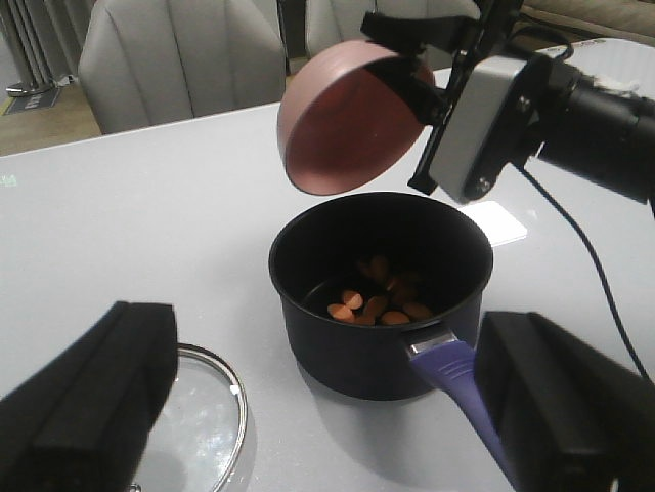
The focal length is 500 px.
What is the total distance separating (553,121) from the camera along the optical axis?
30.2cm

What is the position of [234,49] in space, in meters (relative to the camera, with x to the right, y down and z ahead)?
(-0.233, -0.430, 1.251)

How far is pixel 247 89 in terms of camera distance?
128.4cm

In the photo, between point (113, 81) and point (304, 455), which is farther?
point (113, 81)

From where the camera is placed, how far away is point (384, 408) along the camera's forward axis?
367mm

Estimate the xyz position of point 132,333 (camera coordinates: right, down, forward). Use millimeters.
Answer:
(-35, 20, 91)

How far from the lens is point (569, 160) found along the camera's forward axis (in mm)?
309

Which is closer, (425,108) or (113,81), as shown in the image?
(425,108)

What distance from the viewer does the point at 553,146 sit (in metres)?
0.31

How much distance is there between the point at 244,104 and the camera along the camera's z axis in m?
1.30

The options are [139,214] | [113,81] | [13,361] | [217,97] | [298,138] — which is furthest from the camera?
[217,97]

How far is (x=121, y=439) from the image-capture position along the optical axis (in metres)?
0.08

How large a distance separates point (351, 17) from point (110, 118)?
25.60 inches

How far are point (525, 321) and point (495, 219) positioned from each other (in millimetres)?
476

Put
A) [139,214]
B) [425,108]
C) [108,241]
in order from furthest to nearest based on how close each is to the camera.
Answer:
[139,214] > [108,241] > [425,108]

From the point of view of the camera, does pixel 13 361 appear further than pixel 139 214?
No

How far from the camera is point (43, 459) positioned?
6.6cm

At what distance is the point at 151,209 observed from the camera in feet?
2.09

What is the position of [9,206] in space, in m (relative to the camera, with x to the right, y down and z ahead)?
(-0.423, -0.022, 0.672)

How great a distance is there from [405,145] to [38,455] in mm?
393

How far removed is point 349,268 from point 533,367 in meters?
0.40

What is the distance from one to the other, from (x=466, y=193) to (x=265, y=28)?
107.8 cm

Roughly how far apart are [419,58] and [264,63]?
0.97m
